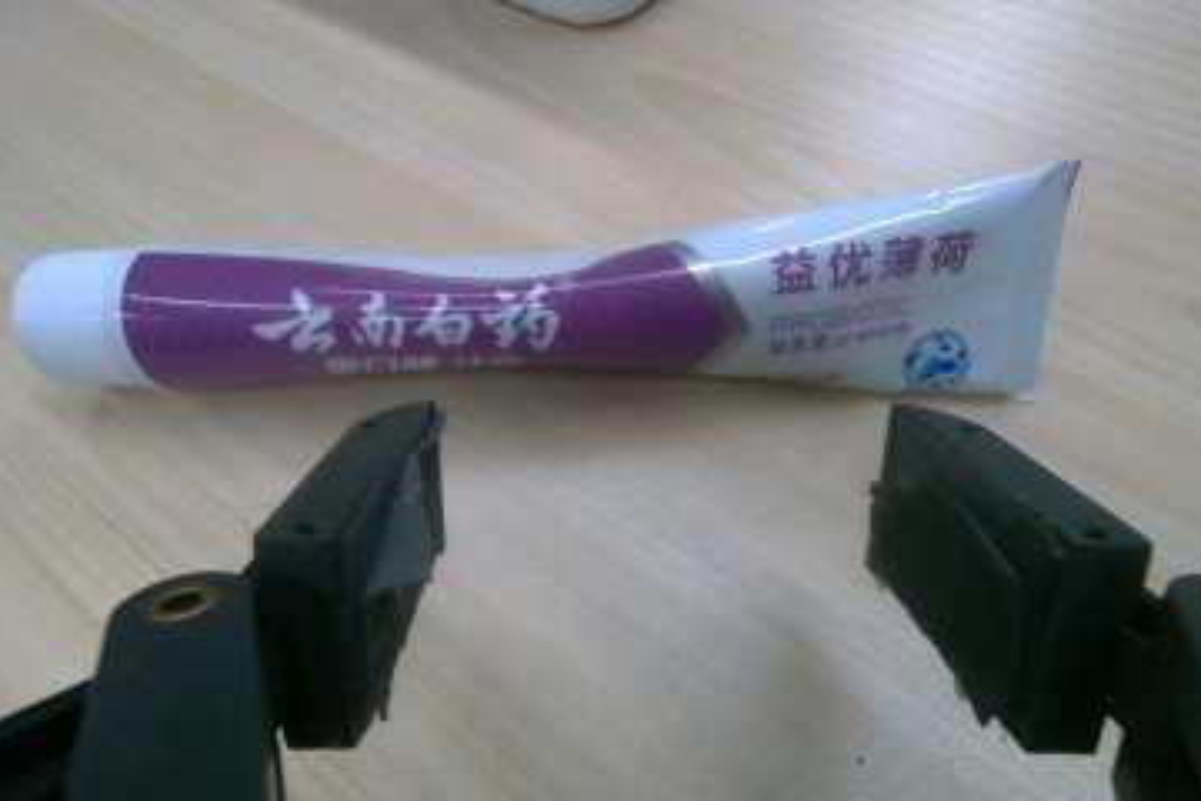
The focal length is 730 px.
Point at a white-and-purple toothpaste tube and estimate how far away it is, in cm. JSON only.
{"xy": [555, 308], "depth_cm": 12.6}
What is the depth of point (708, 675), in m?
0.123
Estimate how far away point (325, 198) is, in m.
0.182
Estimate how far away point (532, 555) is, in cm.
13.5
